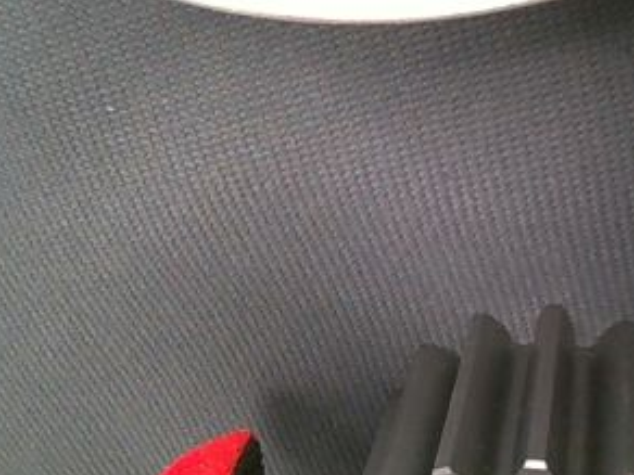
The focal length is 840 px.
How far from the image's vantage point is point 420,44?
0.267ft

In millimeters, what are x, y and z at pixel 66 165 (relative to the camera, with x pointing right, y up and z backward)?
(-28, 8, -102)

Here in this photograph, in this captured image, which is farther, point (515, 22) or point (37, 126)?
point (37, 126)

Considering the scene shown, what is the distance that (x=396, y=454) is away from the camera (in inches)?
3.34

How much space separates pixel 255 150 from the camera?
9.3 centimetres

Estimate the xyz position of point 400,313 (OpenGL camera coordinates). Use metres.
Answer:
(0.010, -0.009, -0.098)

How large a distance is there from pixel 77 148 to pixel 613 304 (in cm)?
6.3

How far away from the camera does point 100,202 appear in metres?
0.103

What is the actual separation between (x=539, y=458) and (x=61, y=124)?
0.208ft

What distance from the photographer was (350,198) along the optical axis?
3.65 inches

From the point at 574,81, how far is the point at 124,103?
48 millimetres

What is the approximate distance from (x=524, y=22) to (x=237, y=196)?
0.038 m

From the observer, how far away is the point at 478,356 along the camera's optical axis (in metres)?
0.090

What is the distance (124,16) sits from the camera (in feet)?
0.296

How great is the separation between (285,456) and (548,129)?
5.9 cm

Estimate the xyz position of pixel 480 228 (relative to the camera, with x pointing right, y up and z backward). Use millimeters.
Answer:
(18, 1, -90)

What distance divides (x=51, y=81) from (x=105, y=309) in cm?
3.0

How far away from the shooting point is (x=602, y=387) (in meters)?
0.085

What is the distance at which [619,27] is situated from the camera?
2.93 inches

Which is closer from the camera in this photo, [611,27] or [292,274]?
[611,27]

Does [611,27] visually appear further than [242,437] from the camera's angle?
No
